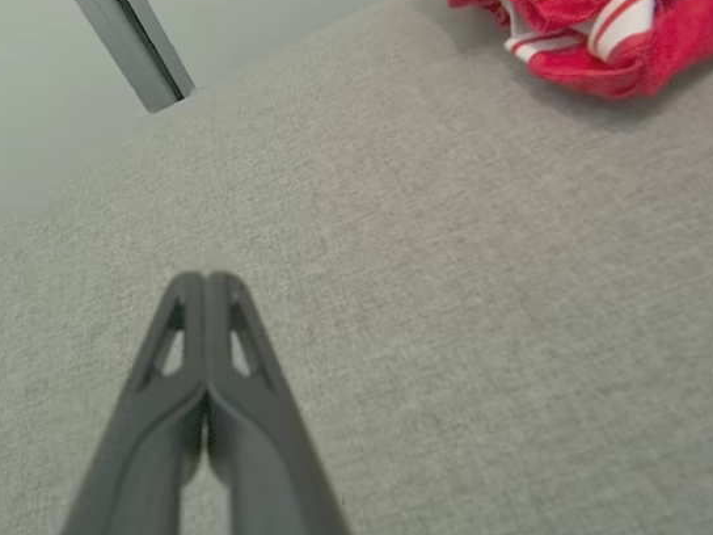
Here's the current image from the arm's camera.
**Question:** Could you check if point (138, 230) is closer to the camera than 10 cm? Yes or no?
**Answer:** no

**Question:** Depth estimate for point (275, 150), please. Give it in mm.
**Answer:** roughly 311 mm

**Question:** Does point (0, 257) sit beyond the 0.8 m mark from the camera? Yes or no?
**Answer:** no

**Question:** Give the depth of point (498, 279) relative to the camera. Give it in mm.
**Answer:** roughly 216 mm

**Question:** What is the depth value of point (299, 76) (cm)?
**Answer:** roughly 37.0 cm

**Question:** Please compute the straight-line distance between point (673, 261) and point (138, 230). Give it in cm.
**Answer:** roughly 21.7 cm

